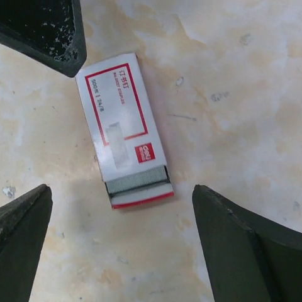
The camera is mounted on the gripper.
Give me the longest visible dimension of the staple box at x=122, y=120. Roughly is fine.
3 in.

